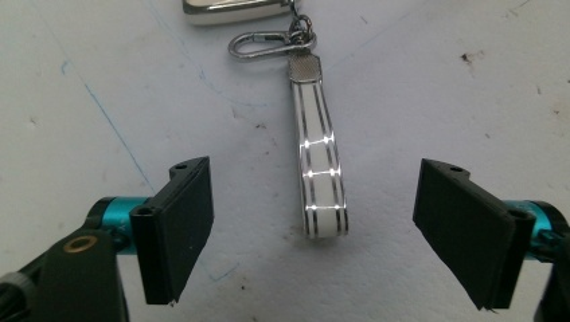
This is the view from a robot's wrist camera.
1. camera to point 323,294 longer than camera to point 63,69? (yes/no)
No
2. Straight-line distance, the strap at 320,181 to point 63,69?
Approximately 0.155 meters.
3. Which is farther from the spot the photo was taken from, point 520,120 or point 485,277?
Farther: point 520,120
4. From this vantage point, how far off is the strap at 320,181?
The camera is 0.124 meters from the strap at 320,181.
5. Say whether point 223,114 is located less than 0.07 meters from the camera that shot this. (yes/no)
No
